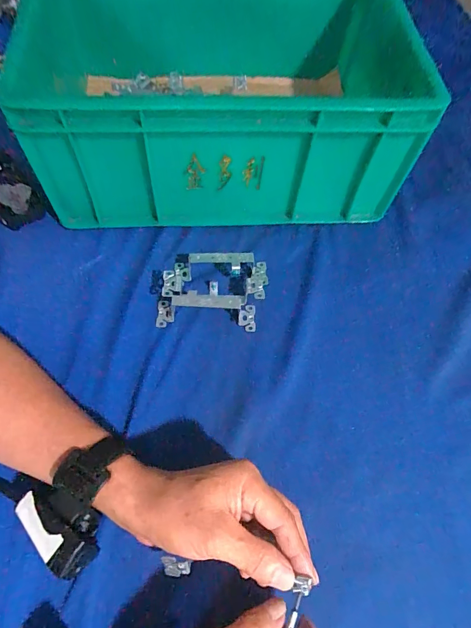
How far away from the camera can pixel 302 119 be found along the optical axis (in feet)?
1.205

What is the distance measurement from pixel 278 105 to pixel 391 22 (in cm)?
28.1

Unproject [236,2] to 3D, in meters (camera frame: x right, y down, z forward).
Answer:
(-0.001, -0.429, 0.589)

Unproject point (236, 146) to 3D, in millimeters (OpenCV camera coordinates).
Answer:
(0, -160, 390)

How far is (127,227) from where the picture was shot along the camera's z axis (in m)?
0.467

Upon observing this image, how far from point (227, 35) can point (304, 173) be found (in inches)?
15.61

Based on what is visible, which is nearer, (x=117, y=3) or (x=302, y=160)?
(x=302, y=160)

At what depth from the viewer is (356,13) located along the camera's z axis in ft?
1.741

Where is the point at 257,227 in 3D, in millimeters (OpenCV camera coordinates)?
(27, -103, 481)

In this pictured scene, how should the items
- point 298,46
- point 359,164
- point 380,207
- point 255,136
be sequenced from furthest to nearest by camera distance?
point 298,46 → point 380,207 → point 359,164 → point 255,136

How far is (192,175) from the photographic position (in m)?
0.418

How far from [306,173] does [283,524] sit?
351mm

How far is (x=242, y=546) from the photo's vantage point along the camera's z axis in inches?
8.86

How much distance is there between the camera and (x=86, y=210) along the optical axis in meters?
0.452

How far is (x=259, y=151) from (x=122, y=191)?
0.508 ft

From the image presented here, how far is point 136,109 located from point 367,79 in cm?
39.7

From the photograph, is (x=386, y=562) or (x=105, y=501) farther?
(x=386, y=562)

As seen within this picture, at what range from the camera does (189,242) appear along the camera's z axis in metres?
0.468

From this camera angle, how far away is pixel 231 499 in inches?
9.51

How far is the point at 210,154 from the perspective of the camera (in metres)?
0.397

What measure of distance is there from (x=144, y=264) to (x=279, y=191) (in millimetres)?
175

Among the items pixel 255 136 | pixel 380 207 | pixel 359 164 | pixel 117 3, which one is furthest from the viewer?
pixel 117 3

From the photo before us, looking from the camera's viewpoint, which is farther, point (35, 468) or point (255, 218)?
point (255, 218)
